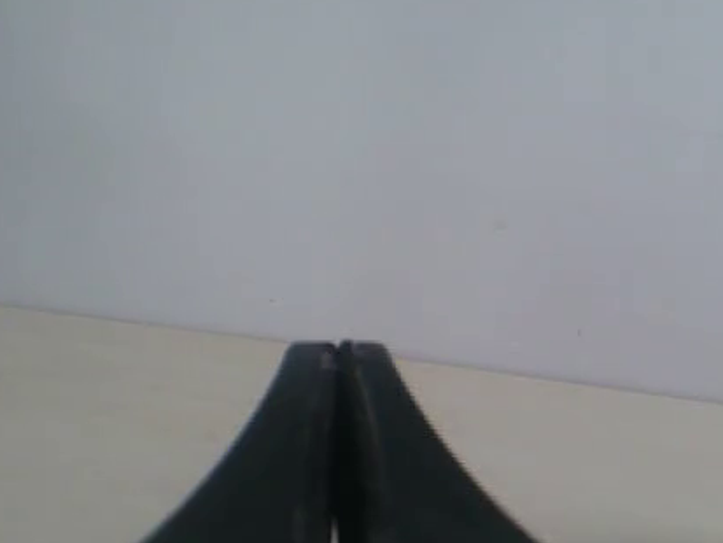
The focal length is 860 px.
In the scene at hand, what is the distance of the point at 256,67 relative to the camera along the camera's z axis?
0.602 metres

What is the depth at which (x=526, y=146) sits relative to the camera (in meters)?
0.634

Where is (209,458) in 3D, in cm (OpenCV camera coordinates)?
(-9.4, 11.4, 54.8)

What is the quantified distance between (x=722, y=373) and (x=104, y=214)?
510 mm

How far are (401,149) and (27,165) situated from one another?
0.279 m

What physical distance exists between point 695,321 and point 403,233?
0.246 metres

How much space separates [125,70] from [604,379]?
17.80 inches

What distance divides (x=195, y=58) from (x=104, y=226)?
153mm

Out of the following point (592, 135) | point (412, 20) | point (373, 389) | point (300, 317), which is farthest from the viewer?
point (300, 317)

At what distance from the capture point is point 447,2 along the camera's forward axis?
583mm

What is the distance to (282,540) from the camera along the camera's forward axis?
74 millimetres

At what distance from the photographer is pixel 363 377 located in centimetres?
10.5

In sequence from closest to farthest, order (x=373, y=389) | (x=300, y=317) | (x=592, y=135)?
(x=373, y=389) < (x=592, y=135) < (x=300, y=317)

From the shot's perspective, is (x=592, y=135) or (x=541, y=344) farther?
(x=541, y=344)

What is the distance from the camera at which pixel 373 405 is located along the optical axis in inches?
3.86

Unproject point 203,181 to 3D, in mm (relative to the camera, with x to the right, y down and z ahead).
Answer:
(-119, -68, 642)

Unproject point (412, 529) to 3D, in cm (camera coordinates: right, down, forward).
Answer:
(0.4, 2.2, 7.6)

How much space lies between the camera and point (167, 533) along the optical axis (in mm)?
74

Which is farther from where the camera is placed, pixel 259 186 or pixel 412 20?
pixel 259 186

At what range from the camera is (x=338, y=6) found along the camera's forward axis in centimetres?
58.2

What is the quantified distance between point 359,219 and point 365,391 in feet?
1.838

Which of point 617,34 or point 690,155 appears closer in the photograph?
point 617,34

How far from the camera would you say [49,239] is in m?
0.661
